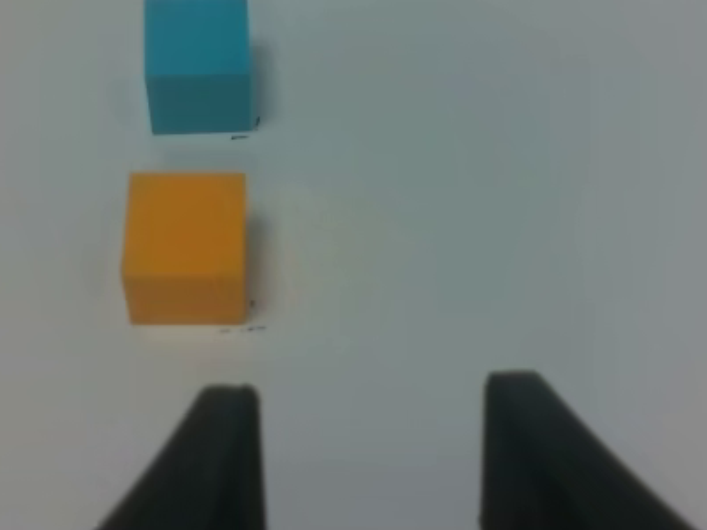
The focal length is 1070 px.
Trimming the image from the top edge downward, which of the matte blue cube at x=195, y=34 or the orange cube at x=184, y=242 stays visible longer? the orange cube
If the image were rotated a full 360 degrees, which side would the matte blue cube at x=195, y=34 be on, right or left? left
